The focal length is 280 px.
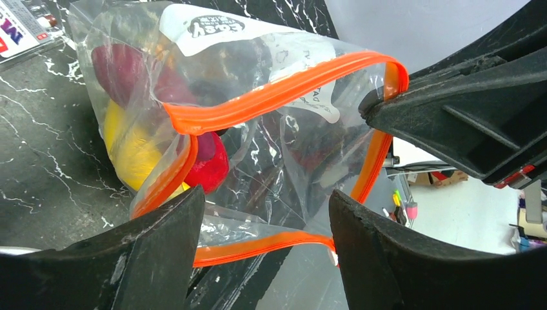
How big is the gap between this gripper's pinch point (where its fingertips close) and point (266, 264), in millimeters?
343

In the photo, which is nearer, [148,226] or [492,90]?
[148,226]

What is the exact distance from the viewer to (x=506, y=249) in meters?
2.10

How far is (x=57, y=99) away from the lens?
0.26 metres

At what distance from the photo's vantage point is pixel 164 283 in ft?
0.31

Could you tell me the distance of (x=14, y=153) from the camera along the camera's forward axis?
0.793 ft

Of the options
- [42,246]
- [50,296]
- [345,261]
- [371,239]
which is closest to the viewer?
[50,296]

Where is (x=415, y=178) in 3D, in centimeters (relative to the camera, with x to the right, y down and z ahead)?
(162.6, 23.2, 307.8)

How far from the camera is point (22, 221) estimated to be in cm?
24.5

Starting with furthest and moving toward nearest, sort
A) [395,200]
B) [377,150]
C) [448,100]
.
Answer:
1. [395,200]
2. [377,150]
3. [448,100]

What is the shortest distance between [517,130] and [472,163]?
0.084 ft

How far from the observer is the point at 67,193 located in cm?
26.8

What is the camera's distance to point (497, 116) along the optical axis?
14.1 cm

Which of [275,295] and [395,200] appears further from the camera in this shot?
[395,200]

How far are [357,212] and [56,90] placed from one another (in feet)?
0.98

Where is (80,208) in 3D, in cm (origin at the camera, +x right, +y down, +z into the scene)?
(-18.8, 5.1, 27.5)

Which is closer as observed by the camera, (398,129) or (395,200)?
(398,129)

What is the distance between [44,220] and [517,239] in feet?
9.45

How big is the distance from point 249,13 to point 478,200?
2918 mm

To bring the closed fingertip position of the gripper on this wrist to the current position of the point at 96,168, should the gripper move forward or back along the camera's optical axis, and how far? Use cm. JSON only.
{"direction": "forward", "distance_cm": 13.8}

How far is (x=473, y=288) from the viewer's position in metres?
0.05

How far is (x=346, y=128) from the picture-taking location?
0.529 ft

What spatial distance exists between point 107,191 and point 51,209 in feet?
0.16

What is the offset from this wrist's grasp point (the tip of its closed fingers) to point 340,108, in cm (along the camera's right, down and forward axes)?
(4.1, -4.6, 0.4)

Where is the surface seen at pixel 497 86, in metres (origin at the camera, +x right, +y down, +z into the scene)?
(0.102, -0.032, 0.123)

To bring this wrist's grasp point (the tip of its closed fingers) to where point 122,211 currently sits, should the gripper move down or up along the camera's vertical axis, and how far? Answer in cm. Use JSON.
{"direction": "down", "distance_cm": 4.0}

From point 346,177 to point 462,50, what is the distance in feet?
0.31
